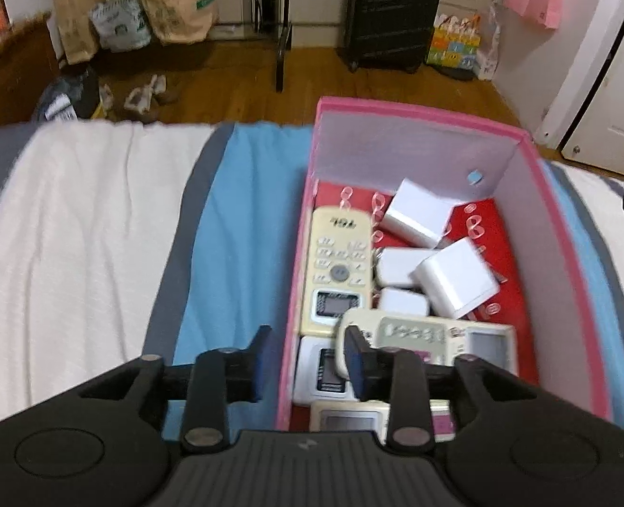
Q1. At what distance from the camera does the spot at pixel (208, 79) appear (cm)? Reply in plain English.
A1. The distance between the lens and the spot at pixel (208, 79) is 126.3 cm.

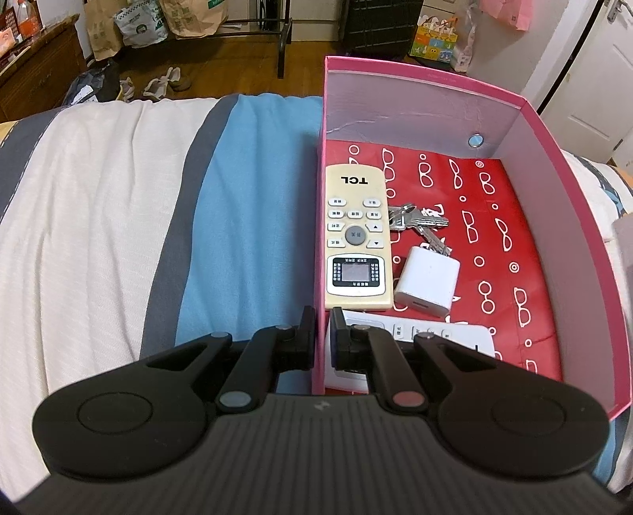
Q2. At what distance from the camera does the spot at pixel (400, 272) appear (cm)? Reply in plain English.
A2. The distance between the lens and the spot at pixel (400, 272) is 23.1 cm.

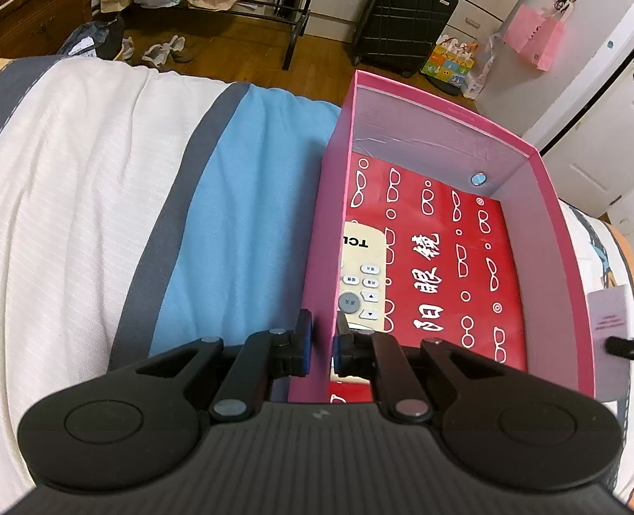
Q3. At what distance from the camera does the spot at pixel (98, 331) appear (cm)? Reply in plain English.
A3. The distance between the lens and the spot at pixel (98, 331) is 18.0 cm.

